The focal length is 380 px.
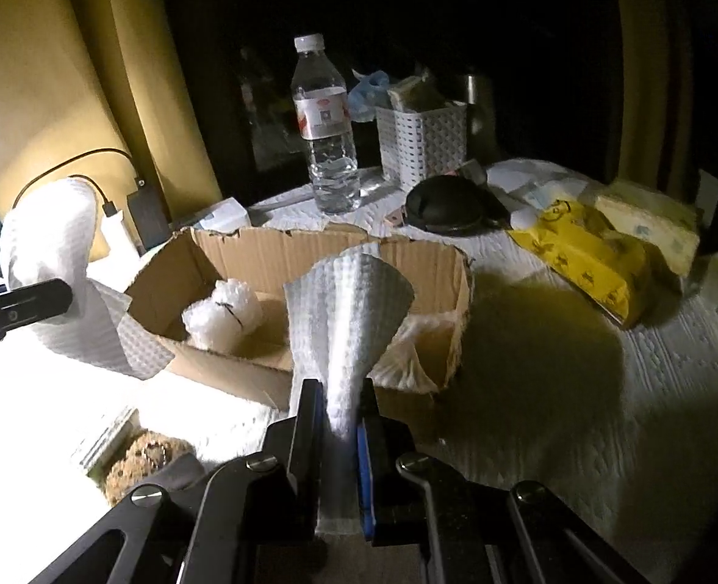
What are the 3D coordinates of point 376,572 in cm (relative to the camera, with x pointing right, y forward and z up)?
(1.2, 16.4, -15.3)

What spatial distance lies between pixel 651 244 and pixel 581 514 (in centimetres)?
25.9

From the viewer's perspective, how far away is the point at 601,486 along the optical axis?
0.584 ft

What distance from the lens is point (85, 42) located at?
0.848 feet

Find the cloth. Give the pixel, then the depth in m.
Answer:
[347,319], 0.113 m

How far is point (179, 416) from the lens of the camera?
25.4 centimetres

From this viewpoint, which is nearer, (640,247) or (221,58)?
(640,247)

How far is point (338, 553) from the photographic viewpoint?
174 millimetres

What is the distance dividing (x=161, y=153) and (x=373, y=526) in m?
0.458

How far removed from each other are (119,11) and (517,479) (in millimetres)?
531

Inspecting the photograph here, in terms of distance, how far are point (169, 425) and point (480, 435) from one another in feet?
0.738

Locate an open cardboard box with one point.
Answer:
(316, 251)

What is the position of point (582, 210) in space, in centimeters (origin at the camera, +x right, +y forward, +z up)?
(21.9, 31.4, 7.8)

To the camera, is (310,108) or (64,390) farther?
(310,108)

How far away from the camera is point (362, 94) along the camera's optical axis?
1.602 feet

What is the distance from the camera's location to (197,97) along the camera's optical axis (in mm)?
406

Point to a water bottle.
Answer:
(326, 129)

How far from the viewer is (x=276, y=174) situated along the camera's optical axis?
576 mm

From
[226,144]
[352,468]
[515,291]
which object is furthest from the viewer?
[226,144]

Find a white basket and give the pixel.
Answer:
(423, 142)

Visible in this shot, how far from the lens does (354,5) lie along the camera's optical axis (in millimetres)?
435
